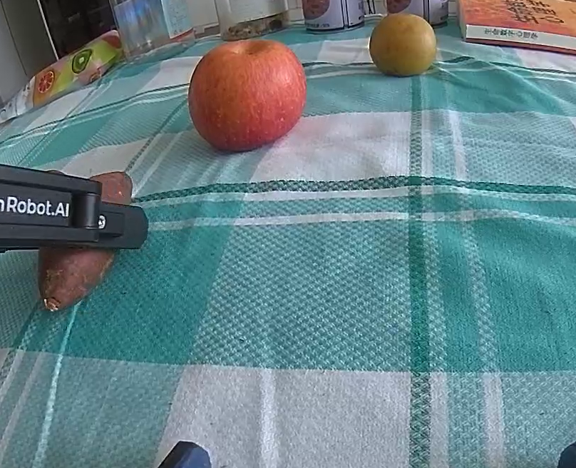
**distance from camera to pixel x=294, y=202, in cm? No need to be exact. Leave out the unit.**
20

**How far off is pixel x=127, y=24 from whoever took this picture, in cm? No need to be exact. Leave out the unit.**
47

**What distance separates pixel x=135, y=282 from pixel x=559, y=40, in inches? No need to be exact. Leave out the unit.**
15

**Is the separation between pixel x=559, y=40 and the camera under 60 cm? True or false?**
True

